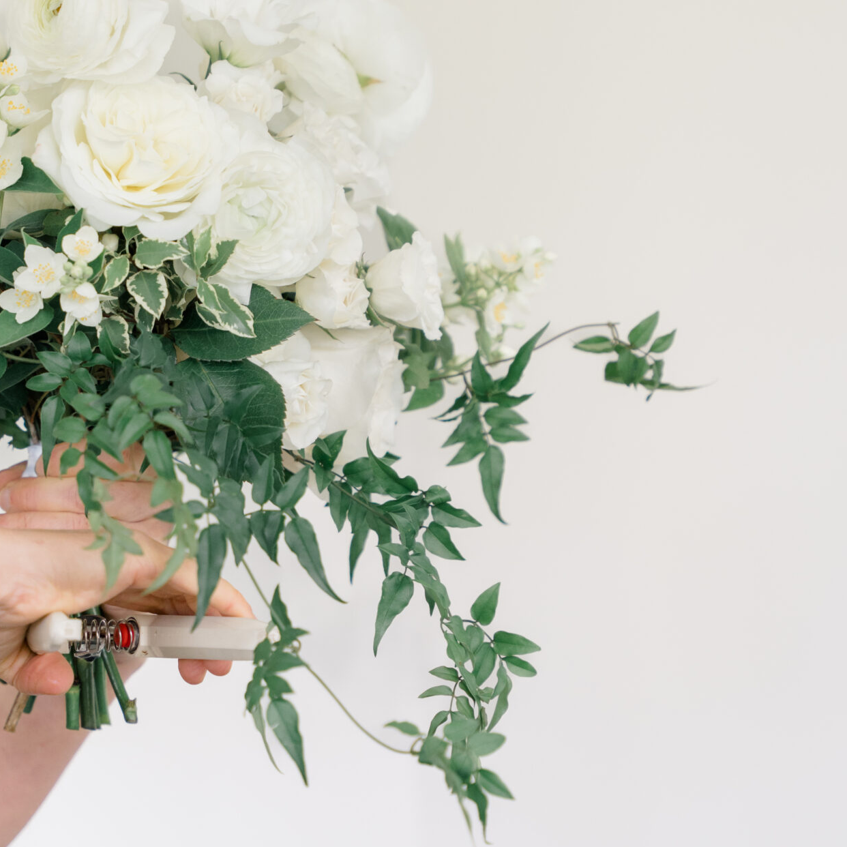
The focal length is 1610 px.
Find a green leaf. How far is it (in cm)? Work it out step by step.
Position in the image: (243, 346)
Opposite edges: (180, 346), (309, 313)
Size in pixels = sqrt((309 - 180)**2 + (346 - 313)**2) = 133 px
Real size ~ 6.3 cm
Depth = focal length * real size / size in pixels = 1610 * 6.3 / 133 = 76.3 cm
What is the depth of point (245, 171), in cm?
73.8
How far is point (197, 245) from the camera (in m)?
0.73
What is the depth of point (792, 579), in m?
1.12
